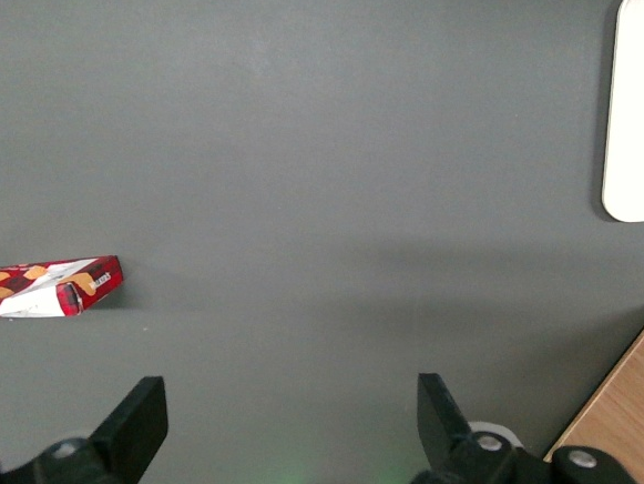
### At what distance from the camera does the red cookie box at [40, 289] appear? Round it. Use a full sentence.
The red cookie box at [40, 289] has a depth from the camera of 51 centimetres.

### How far back from the lens is the spot at pixel [616, 222]? Round it. Use a full sentence.
The spot at pixel [616, 222] sits 53 centimetres from the camera.

### The tray at [639, 102] — depth? Round it. Use a full sentence.
From where the picture was taken, the tray at [639, 102] is about 50 centimetres away.

### Quick one: depth of the spot at pixel [346, 239]? Round it. Use a full sentence.
By my estimate, the spot at pixel [346, 239] is 56 centimetres from the camera.

### Distance of the spot at pixel [210, 324] from camera < 30 centimetres? Answer yes or no.
No

### Answer this for the image: the spot at pixel [464, 240] closer to the camera than the spot at pixel [261, 474]? Answer yes or no.
Yes

